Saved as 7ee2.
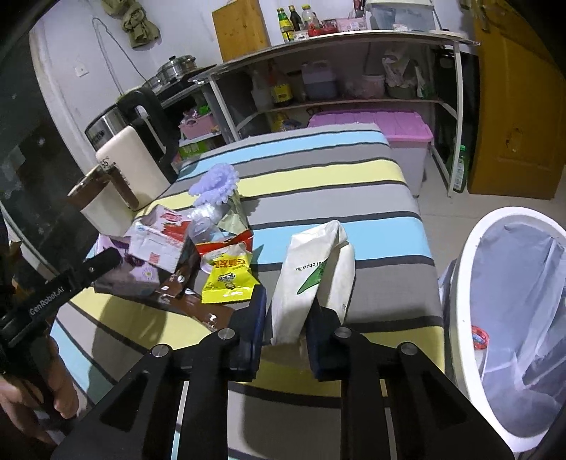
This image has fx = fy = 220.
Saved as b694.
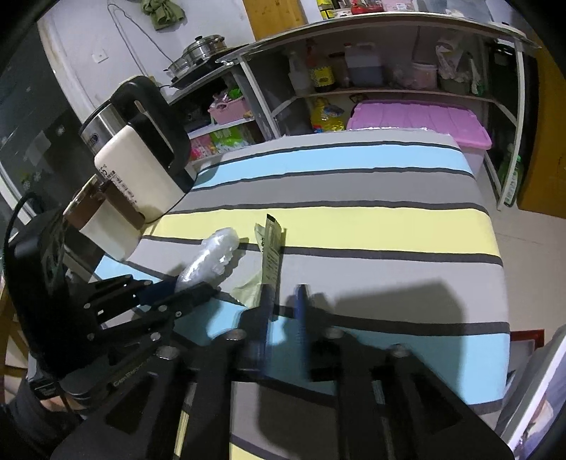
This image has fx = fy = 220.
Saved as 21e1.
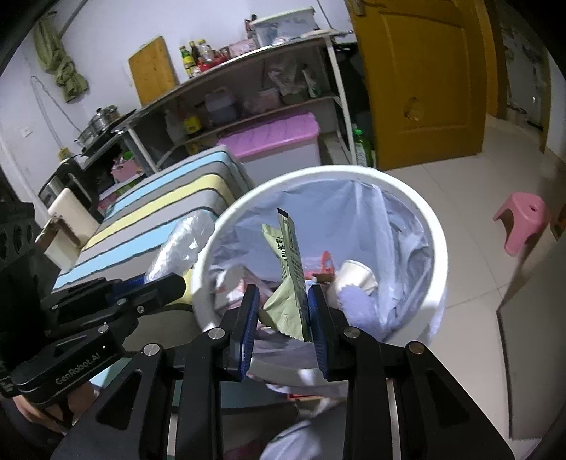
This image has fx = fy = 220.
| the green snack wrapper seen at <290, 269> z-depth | 11.7 centimeters. |
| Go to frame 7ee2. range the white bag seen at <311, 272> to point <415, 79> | 112.6 centimeters. |
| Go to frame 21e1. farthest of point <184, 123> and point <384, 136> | Point <184, 123>. |
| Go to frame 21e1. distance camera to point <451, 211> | 74.6 centimeters. |
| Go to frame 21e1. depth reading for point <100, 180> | 104.8 centimeters. |
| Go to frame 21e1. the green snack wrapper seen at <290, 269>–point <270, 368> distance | 7.2 centimeters. |
